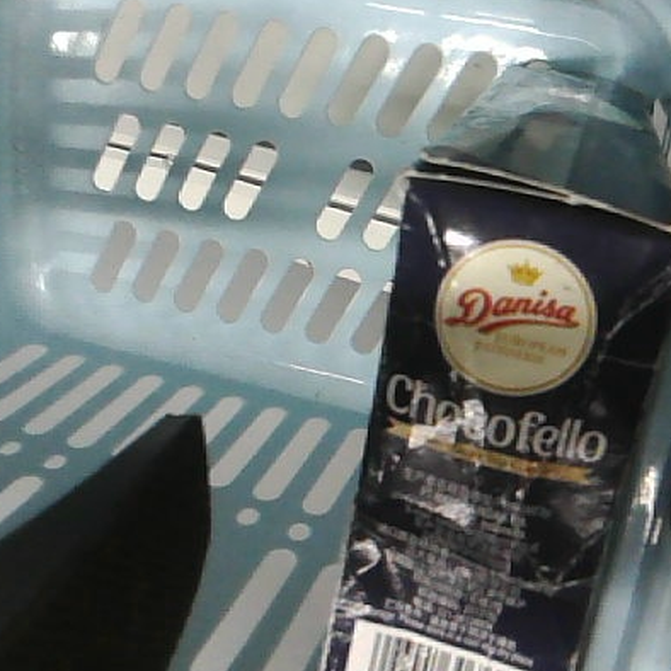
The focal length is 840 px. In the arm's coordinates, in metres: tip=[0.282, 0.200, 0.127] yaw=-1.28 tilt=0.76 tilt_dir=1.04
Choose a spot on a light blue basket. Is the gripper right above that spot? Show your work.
Light blue basket: pixel (140, 58)
Where the gripper would land: (437, 475)
Offset right in the image ≈ -0.175 m
Offset up in the image ≈ 0.129 m
Image right, in the arm's axes = (cos(yaw), sin(yaw)) = (cos(-1.28), sin(-1.28)) = (0.287, -0.958)
Image up, in the arm's axes = (-sin(yaw), cos(yaw)) = (0.958, 0.287)
Move = offset right × image right + offset up × image up = -0.175 × (0.287, -0.958) + 0.129 × (0.958, 0.287) = (0.073, 0.205) m
Goal = tip + move = (0.282, 0.200) + (0.073, 0.205) = (0.355, 0.405) m
Distance to move = √(0.073² + 0.205²) = 0.218 m
Lined up (within 0.02 m)? 0.218 ≥ 0.02, so no
